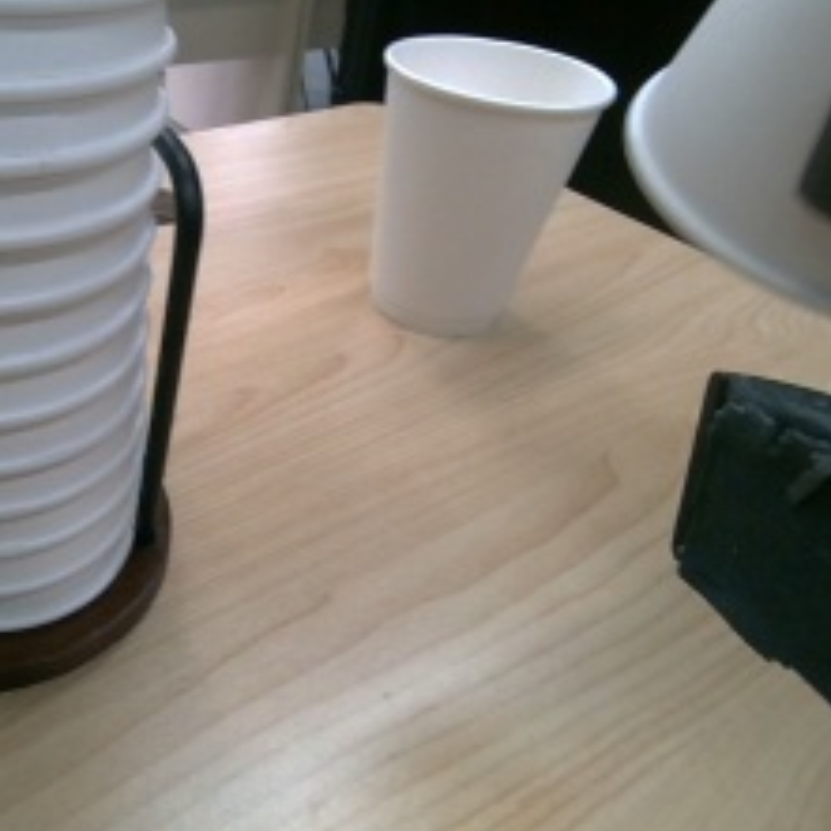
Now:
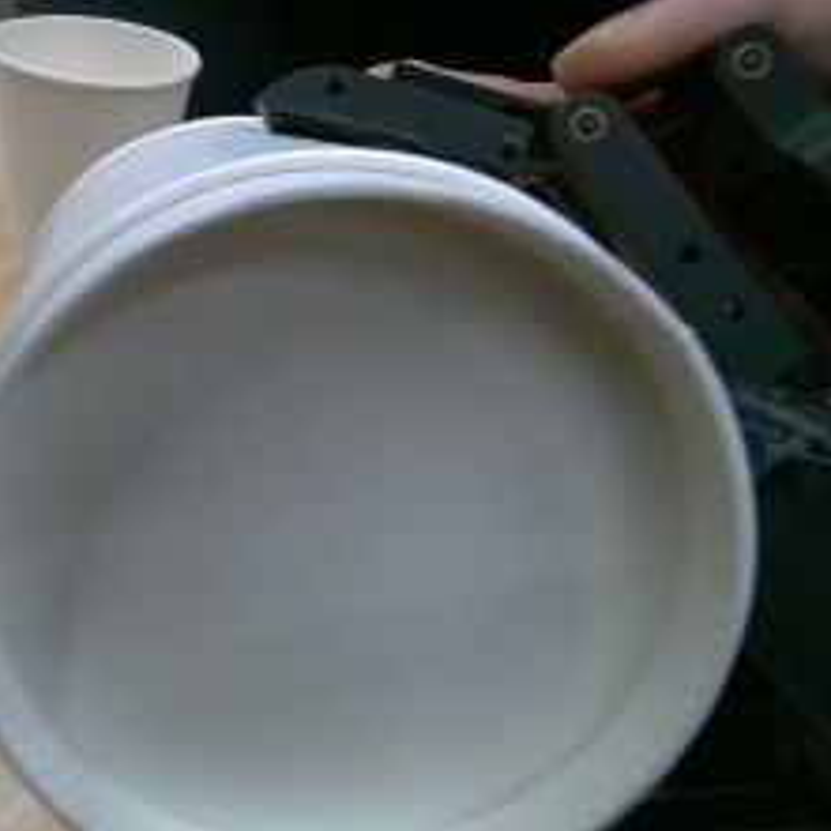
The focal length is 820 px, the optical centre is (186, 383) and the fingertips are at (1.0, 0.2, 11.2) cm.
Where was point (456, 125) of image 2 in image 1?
out of view
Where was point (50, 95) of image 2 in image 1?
[453, 113]
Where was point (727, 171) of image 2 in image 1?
out of view
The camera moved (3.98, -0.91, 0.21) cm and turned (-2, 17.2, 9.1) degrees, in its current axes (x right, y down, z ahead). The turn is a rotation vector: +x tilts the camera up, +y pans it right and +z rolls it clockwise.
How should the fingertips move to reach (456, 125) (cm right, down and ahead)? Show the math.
Same point in image 1: out of view, so can't triangulate
Estimated depth ≈ 11.7 cm
Right of the camera = (x - centre x) × depth / focal length = (456 - 186) × 11.7 / 820 = 3.9 cm
Down from the camera = (y - centre y) × depth / focal length = (125 - 383) × 11.7 / 820 = -3.7 cm
From the fingertips = (right, down, depth) - fingertips = (3.9, -3.7, 11.7) - (1.0, 0.2, 11.2) = (2.9, -3.9, 0.5) cm
Is that point where the fingertips would close? no
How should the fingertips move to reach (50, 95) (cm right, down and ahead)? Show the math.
Same point in image 1: (453, 113)
Lens distortion: small
Without the rotation = (453, 113) rotated by (2, -17.2, -9.1) degrees = (154, 74)
Disparity in x = 154 - 50 = 104 px
Pixels from centre = 154 - 186 = -32 px
Depth = (focal length × move right - pixels from centre × move ahead) / disparity = (820 × 3.98 - (-32) × 0.21) / 104 = (3263.6 - (-6.72)) / 104 = 3270.32 / 104 = 31.4 cm
Right of the camera = (x - centre x) × depth / focal length = (50 - 186) × 31.4 / 820 = -5.2 cm
Down from the camera = (y - centre y) × depth / focal length = (95 - 383) × 31.4 / 820 = -11.0 cm
From the fingertips = (right, down, depth) - fingertips = (-5.2, -11.0, 31.4) - (1.0, 0.2, 11.2) = (-6.2, -11.2, 20.2) cm
Is that point where the fingertips would close? no
